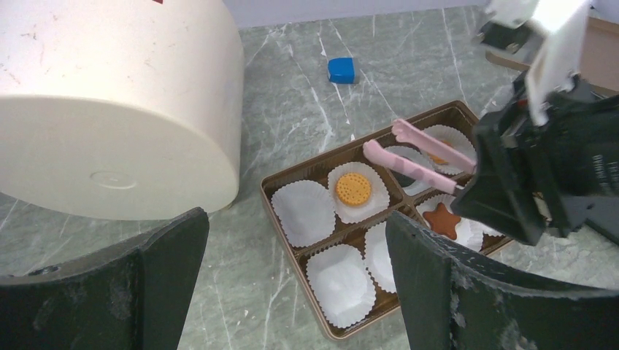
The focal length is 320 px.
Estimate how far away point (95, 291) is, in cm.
7.1
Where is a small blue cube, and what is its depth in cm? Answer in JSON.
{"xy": [340, 71], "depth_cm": 52.0}
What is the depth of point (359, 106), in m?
0.513
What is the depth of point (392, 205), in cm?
40.7
